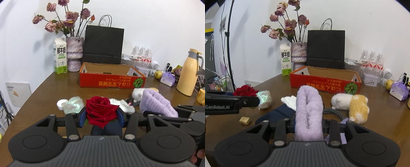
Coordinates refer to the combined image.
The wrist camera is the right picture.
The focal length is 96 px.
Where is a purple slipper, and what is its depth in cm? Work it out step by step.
Location: (308, 114)
Edges: (295, 113), (322, 113)
Span in pixels = 322 − 295 = 27 px
Actual span ≈ 3.1 cm
Depth = focal length × actual span / span in pixels = 96 × 3.1 / 27 = 11.0 cm
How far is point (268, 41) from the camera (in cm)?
77.3
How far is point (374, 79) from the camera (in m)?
0.484
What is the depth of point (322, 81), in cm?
39.5
